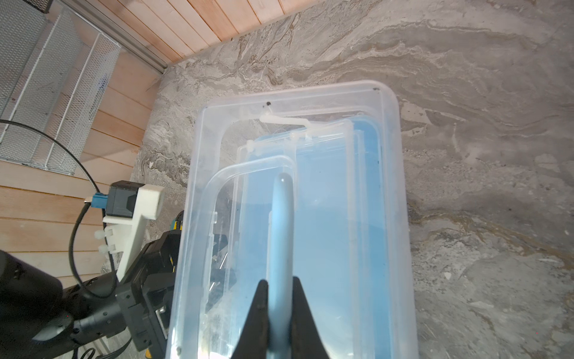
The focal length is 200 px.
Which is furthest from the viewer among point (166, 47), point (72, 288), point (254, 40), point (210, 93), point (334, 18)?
point (166, 47)

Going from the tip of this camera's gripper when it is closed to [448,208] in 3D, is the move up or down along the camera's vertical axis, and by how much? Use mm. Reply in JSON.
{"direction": "up", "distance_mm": 21}

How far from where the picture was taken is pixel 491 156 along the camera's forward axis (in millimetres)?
190

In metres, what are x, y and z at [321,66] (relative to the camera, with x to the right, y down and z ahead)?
(0.079, -0.165, 0.322)

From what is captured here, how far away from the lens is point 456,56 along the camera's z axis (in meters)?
0.225

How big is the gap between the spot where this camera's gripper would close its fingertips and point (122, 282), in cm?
17.2

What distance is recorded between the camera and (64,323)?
0.599 feet

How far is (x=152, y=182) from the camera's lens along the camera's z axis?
521 mm

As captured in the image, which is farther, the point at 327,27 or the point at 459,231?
the point at 327,27

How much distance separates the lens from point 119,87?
62.6 centimetres

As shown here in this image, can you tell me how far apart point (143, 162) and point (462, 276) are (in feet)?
2.229

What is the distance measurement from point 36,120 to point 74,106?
0.076 metres

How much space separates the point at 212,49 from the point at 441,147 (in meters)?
0.536

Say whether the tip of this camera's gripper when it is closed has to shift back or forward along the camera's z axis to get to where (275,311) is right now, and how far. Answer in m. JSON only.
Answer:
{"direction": "back", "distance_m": 0.025}

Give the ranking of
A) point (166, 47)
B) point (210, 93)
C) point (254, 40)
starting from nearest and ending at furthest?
1. point (254, 40)
2. point (210, 93)
3. point (166, 47)

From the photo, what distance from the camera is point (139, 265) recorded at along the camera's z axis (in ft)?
0.713

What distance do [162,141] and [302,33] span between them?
1.409 feet

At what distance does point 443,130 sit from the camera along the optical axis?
215mm

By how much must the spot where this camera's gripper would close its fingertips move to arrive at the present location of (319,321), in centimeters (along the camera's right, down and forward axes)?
(4.8, 8.6, 10.5)

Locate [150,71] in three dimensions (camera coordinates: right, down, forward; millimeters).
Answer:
(-422, -338, 692)

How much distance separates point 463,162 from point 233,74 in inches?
16.55

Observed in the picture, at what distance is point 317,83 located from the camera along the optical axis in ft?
1.045

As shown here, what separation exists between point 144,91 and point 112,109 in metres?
0.117

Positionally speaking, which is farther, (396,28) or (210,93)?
(210,93)

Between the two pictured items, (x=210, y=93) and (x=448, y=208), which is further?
(x=210, y=93)

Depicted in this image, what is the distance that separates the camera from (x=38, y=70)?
424 mm

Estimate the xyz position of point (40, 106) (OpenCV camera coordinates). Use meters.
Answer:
(-0.511, -0.144, 0.440)
